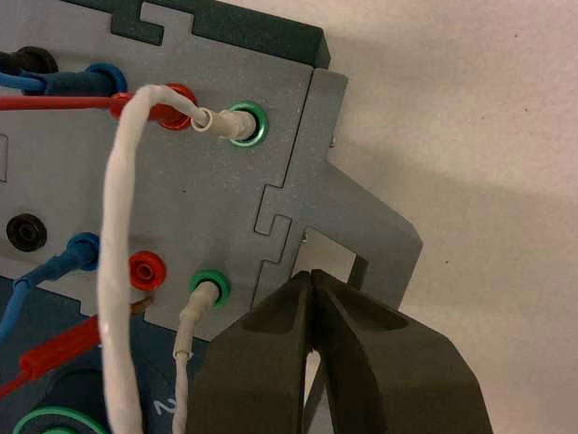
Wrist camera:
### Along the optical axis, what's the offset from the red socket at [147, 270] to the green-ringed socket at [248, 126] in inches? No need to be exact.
-1 inch

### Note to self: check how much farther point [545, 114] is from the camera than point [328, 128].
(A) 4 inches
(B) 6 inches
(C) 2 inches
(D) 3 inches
(D) 3 inches

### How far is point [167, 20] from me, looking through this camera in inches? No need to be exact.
4 inches

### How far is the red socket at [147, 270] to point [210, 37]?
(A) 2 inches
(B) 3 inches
(B) 3 inches

